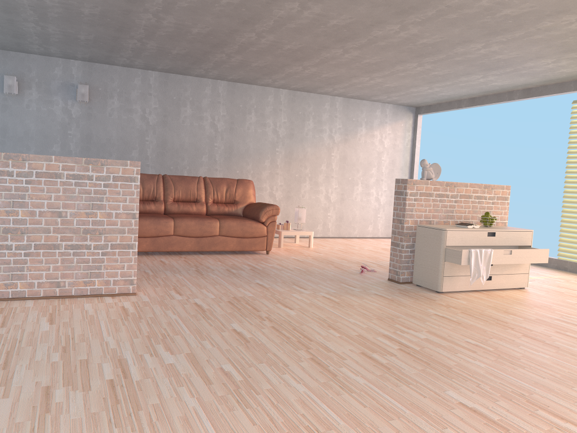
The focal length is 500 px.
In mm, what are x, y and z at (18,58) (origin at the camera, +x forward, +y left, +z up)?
(6649, 3595, 2096)

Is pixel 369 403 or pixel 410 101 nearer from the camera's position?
pixel 369 403

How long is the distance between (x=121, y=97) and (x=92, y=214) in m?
3.95

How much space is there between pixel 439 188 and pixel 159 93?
14.6 ft

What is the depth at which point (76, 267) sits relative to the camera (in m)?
3.77

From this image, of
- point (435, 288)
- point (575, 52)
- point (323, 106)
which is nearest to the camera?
point (435, 288)

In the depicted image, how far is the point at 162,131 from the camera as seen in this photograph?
7.50 metres

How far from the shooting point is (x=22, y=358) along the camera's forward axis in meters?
2.53

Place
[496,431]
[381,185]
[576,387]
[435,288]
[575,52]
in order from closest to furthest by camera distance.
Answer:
[496,431] < [576,387] < [435,288] < [575,52] < [381,185]

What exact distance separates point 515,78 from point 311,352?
17.3ft

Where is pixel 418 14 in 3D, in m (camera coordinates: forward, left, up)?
(4.34, -1.13, 1.75)

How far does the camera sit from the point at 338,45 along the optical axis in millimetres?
5462

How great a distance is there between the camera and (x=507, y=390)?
8.12 feet

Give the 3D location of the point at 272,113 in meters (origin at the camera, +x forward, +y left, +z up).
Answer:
(8.20, 0.26, 1.70)

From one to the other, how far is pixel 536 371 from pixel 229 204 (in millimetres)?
4809

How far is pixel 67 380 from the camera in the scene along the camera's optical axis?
2303 mm

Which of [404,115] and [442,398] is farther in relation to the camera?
[404,115]

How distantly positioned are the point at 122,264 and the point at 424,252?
2788 mm

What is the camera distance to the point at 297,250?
7.03 m

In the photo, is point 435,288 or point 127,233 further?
point 435,288

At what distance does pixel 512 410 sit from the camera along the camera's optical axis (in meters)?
2.25

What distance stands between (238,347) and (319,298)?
1440 millimetres

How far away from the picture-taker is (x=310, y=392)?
2317mm
